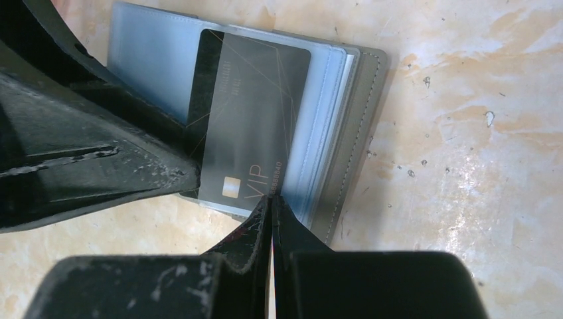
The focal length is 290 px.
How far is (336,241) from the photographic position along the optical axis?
0.487 ft

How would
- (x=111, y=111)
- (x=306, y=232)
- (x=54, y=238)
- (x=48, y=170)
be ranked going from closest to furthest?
(x=306, y=232)
(x=48, y=170)
(x=111, y=111)
(x=54, y=238)

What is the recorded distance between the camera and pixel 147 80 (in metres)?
0.161

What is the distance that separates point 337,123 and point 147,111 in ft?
0.307

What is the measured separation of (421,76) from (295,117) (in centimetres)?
6.1

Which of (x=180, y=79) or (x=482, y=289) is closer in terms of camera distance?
(x=482, y=289)

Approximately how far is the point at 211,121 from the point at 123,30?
0.077 metres

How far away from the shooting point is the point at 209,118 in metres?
0.148

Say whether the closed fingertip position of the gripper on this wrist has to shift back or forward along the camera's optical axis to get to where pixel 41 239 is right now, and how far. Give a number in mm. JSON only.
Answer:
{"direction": "forward", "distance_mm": 86}

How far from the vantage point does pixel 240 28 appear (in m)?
0.138

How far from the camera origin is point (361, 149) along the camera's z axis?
14.1 cm

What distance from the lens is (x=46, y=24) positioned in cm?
12.8

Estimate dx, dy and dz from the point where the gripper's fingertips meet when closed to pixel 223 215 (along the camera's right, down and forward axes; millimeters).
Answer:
(-31, 12, 23)

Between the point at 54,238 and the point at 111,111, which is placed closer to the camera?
the point at 111,111

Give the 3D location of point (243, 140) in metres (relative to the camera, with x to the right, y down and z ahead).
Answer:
(-0.019, -0.011, 0.145)

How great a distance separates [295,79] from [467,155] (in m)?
0.084

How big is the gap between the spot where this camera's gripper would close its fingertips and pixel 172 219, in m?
0.078

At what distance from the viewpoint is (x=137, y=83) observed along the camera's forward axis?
0.535 feet

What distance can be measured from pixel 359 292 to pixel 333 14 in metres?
0.143

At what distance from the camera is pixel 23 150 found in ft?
0.363

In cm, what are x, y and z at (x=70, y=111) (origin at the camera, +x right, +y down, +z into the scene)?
(-7.9, -1.9, 10.6)

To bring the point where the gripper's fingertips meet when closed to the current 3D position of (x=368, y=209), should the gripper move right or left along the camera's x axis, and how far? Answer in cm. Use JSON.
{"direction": "right", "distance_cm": 4.7}

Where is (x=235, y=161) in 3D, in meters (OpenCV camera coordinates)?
(-0.024, 0.000, 0.148)

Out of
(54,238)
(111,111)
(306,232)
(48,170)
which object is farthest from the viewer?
(54,238)

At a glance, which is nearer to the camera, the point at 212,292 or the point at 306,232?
the point at 212,292

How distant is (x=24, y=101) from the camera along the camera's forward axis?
0.335 feet
